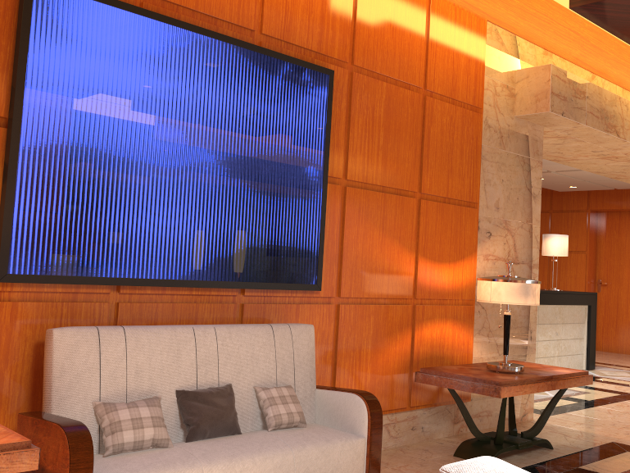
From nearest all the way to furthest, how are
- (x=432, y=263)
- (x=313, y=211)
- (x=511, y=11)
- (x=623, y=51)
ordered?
1. (x=313, y=211)
2. (x=432, y=263)
3. (x=511, y=11)
4. (x=623, y=51)

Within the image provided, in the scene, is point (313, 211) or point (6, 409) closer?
point (6, 409)

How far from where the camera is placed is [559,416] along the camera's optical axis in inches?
271

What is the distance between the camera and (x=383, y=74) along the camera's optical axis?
17.0 feet

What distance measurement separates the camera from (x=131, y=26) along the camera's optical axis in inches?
149

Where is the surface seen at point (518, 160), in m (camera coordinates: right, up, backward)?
(1.85, 0.69, -6.48)

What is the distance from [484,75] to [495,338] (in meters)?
2.27

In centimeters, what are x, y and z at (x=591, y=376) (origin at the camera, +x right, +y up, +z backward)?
(211, -107, -548)

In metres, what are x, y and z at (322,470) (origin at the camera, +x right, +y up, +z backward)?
(0.04, -1.20, -3.77)

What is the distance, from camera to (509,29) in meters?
6.34

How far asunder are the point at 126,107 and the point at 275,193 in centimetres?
107

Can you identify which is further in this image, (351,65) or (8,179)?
(351,65)

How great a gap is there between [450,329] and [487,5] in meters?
2.78

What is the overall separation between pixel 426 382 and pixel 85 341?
100 inches

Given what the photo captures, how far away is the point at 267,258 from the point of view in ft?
14.5

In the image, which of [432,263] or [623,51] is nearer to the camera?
[432,263]

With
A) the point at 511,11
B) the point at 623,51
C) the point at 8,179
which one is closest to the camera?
the point at 8,179

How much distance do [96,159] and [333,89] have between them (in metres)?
1.72

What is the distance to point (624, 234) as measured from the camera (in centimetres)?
1348

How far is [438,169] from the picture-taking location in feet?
18.4

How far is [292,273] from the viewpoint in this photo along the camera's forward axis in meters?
4.55

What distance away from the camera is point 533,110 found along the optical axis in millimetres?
6277

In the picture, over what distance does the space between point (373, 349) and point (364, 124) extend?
1584 mm
